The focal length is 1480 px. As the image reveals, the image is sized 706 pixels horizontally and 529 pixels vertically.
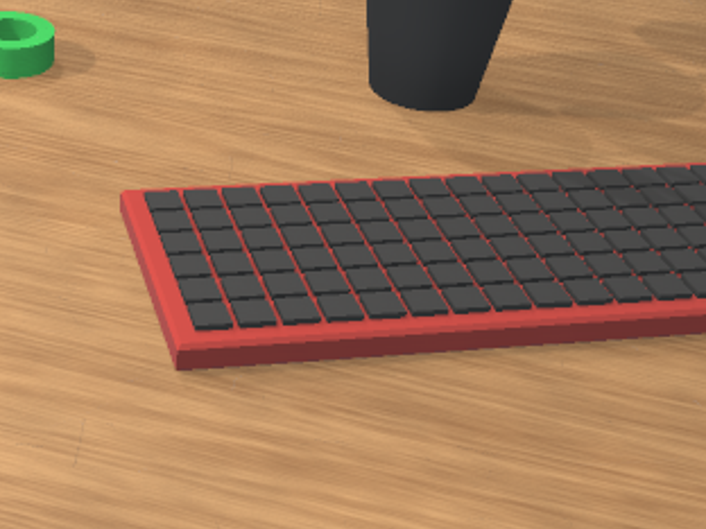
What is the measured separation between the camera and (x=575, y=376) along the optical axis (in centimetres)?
64.7

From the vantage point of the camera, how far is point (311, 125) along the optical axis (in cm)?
81.5

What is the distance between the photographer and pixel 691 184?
2.546 feet

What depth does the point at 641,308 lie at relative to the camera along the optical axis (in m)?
0.673
